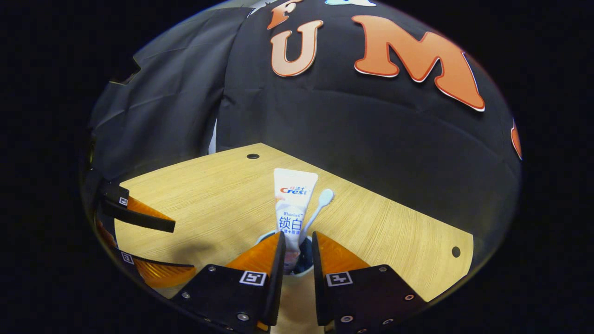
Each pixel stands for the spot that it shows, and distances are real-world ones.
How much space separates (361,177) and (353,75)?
0.39 m

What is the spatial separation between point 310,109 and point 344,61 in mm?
251

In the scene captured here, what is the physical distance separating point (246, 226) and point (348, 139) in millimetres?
414

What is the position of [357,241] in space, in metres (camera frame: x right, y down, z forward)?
(0.130, 0.178, 0.277)

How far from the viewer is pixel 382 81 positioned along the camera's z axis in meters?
0.30

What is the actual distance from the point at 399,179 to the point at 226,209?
19.84 inches

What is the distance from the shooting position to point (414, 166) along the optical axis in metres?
0.33

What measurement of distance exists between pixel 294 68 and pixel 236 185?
0.56 m

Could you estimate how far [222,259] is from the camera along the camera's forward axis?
0.693ft

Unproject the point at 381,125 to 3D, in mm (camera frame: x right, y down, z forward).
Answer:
(243, -148, 367)

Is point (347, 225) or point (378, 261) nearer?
point (378, 261)

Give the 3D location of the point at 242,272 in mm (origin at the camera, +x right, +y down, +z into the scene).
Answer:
(-32, 66, 62)

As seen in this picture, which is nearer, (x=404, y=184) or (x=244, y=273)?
(x=244, y=273)

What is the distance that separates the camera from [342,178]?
53.5cm

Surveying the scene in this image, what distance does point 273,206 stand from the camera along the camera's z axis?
373 mm

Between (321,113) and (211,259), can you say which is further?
(321,113)

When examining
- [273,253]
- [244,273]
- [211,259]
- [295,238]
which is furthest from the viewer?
[211,259]

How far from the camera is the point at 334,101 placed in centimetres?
43.6

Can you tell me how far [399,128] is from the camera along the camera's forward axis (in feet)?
1.08

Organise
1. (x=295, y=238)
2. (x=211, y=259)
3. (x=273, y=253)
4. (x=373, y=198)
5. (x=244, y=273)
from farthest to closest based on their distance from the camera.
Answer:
(x=373, y=198), (x=211, y=259), (x=295, y=238), (x=273, y=253), (x=244, y=273)

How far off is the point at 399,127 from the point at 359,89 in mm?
174

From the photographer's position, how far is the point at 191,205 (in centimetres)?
32.9

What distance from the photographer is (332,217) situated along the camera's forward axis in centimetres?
35.1
